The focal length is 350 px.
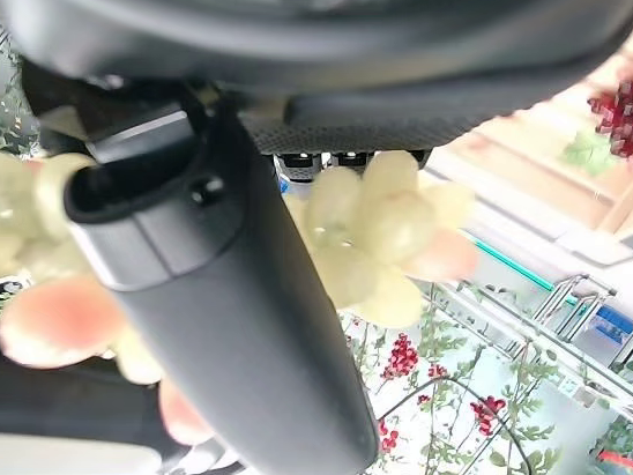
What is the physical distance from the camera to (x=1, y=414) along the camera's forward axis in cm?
8.2

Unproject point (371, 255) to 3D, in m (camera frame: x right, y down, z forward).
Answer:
(0.017, 0.006, 0.108)

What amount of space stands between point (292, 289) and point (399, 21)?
4.2 centimetres

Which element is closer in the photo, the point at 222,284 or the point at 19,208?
the point at 222,284

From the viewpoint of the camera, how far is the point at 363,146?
0.288 ft

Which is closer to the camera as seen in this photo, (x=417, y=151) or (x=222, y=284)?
(x=222, y=284)

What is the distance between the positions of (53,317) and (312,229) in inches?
2.79

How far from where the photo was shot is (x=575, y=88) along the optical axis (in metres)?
0.49

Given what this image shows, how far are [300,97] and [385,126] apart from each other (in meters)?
0.02

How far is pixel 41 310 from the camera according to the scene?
7.8 centimetres

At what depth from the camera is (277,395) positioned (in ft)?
0.21

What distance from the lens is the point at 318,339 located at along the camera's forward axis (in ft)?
0.22

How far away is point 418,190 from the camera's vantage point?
0.11 m

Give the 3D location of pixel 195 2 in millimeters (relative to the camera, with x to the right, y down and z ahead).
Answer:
(-14, -27, 42)

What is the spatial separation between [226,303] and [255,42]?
3.7cm

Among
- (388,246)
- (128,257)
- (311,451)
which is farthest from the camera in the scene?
(388,246)

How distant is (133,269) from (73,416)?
0.08 m

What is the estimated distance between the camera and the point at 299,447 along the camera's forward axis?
7.0 centimetres

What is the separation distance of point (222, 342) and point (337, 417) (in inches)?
1.31

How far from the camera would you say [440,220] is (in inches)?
4.46

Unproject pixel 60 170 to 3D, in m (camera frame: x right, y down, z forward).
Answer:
(-0.068, -0.018, 0.092)

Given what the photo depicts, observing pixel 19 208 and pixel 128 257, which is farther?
pixel 19 208

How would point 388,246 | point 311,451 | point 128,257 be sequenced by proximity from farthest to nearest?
point 388,246 → point 311,451 → point 128,257
